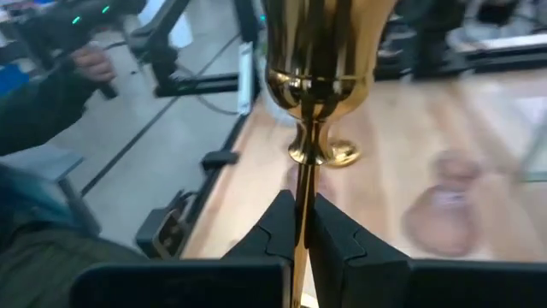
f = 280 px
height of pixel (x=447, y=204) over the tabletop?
4.5 cm.
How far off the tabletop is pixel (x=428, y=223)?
0.0 cm.
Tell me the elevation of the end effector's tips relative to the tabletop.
18.1 cm.
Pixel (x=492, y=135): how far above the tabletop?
0.0 cm.
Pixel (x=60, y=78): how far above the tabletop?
12.8 cm.
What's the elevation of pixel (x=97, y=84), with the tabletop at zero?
9.5 cm.
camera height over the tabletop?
26.3 cm.
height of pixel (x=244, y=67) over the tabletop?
7.0 cm.
